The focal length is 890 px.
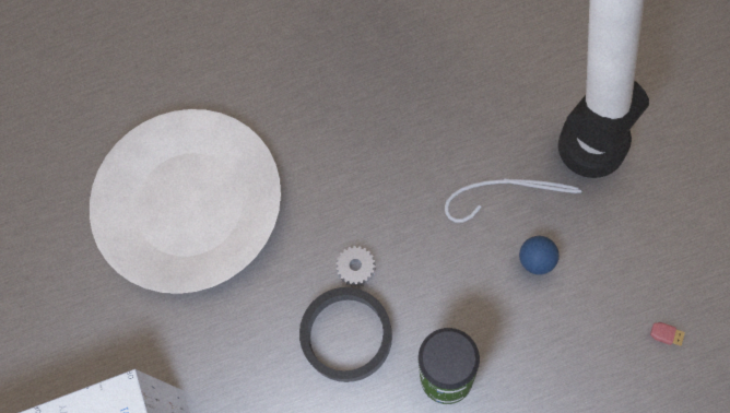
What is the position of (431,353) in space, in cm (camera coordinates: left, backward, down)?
(-5.7, -76.7, 12.7)

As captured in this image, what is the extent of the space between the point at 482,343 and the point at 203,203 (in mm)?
333

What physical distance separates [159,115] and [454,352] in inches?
17.93

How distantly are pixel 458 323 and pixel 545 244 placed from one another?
12.0 cm

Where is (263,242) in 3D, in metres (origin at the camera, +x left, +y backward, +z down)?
(0.106, -0.926, 0.037)

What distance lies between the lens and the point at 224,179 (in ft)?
3.188

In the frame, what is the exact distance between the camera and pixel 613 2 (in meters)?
0.680

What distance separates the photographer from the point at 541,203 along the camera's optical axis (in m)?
0.941

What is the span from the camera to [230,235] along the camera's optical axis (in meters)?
0.951

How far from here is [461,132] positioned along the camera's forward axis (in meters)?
0.973

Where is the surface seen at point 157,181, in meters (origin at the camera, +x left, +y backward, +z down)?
(0.228, -0.977, -0.027)

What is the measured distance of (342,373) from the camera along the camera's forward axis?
87.7 cm

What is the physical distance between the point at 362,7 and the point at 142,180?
32.2cm

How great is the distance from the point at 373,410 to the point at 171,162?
350 mm

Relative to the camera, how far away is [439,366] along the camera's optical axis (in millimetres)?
763

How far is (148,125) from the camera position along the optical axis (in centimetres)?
97.9

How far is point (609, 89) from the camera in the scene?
0.792 m
